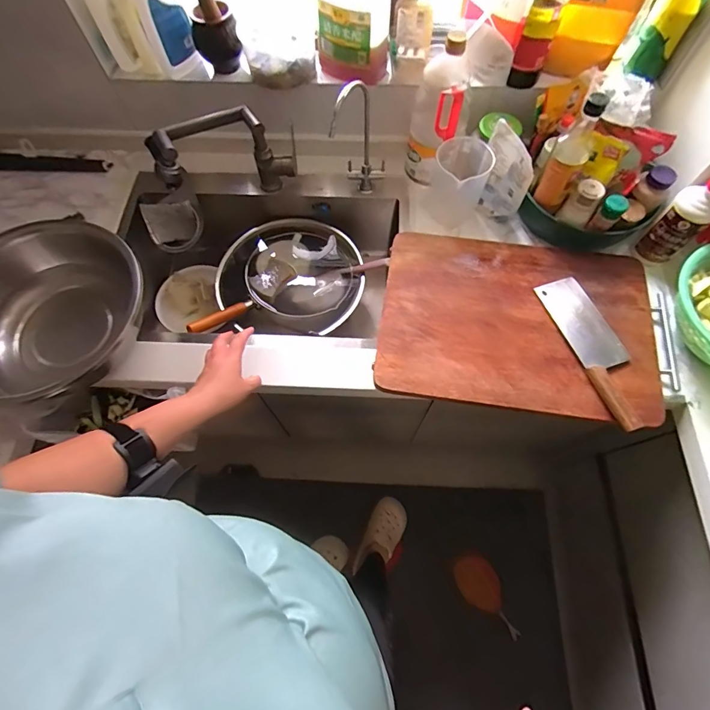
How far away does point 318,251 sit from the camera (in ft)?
4.02

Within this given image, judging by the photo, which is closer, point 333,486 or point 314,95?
point 314,95

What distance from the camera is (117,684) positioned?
0.566 ft

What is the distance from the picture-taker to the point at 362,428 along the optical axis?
1.41 m

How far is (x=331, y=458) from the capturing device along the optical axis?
1.46 metres

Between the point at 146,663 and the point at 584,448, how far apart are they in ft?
4.01

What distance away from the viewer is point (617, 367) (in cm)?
71.2

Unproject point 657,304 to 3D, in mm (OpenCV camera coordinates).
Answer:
(563, -93, 751)

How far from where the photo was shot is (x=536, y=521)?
125.9 cm

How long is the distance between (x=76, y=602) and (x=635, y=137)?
3.114 ft

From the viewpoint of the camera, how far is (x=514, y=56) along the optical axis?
74.0 centimetres

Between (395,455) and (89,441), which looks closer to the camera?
(89,441)

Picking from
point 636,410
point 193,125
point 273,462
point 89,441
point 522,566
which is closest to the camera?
point 89,441

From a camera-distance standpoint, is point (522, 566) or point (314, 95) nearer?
point (314, 95)

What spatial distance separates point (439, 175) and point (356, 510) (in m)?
1.06

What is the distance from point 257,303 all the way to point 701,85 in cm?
94.5

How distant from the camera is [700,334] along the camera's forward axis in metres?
0.67

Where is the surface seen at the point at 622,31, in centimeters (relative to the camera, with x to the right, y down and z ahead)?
(47.5, -57.4, 71.5)

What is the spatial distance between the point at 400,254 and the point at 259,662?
0.70m

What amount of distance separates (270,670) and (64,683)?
0.314ft

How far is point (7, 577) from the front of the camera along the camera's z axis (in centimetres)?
18.7

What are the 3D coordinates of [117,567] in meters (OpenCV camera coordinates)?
(-0.126, 0.113, 0.213)

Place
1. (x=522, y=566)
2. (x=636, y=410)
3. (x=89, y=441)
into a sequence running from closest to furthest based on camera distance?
(x=89, y=441) → (x=636, y=410) → (x=522, y=566)
